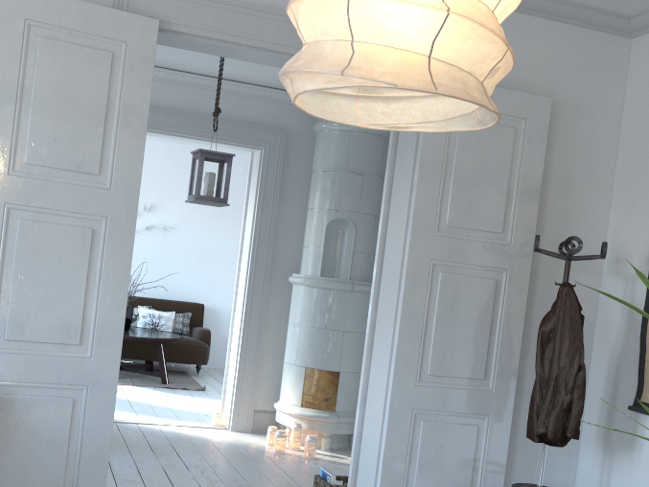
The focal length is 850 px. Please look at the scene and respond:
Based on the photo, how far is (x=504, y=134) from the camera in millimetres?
4184

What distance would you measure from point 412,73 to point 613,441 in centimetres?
356

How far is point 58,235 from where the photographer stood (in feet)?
11.4

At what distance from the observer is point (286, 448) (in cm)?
646

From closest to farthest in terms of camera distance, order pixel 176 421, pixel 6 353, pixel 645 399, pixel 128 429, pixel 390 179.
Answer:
pixel 6 353, pixel 645 399, pixel 390 179, pixel 128 429, pixel 176 421

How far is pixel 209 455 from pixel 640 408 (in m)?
3.03

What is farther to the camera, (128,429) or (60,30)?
(128,429)

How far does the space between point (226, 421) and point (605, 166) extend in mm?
3842

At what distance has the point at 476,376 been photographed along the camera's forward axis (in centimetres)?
414

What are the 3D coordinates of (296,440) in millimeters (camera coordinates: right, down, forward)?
(-212, 1504, 6413)

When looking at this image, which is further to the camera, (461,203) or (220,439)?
(220,439)

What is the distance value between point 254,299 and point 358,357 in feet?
3.24

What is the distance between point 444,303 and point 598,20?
1628 mm

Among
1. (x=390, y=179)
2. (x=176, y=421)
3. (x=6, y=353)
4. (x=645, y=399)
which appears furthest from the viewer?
(x=176, y=421)

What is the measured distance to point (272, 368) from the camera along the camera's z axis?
703 centimetres

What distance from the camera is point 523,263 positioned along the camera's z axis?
422cm

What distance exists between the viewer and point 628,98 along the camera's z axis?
14.7ft

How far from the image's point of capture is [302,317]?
6.65 metres

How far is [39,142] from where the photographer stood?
342 cm

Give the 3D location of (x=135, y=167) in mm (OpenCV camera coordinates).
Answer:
(-805, -324, 3610)

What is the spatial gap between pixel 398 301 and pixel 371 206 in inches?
105

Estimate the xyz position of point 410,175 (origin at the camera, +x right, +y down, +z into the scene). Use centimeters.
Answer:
(41, -32, 413)

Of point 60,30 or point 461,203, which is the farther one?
point 461,203
